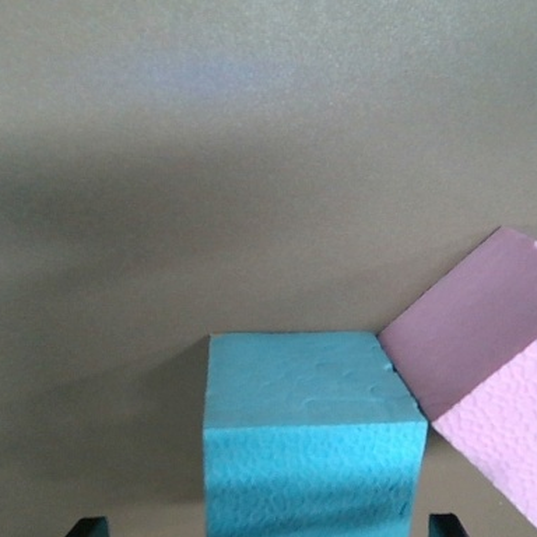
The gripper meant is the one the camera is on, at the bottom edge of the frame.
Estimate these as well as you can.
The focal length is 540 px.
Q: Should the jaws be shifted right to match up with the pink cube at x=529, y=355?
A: Yes.
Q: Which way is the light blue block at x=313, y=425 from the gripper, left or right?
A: right
